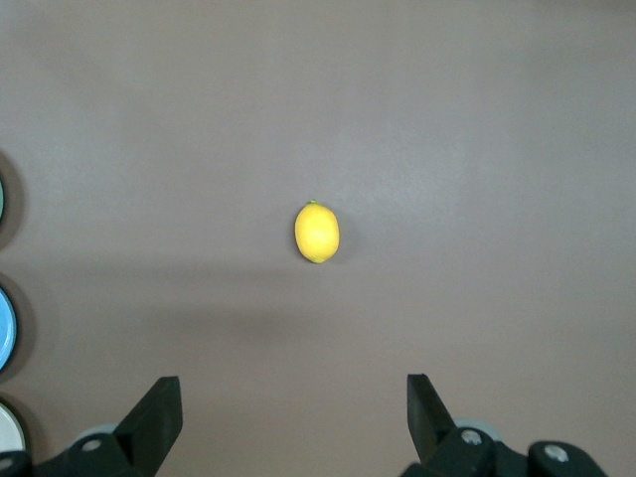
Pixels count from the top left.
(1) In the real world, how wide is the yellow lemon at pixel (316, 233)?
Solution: 6.5 cm
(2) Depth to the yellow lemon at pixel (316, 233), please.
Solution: 53.5 cm
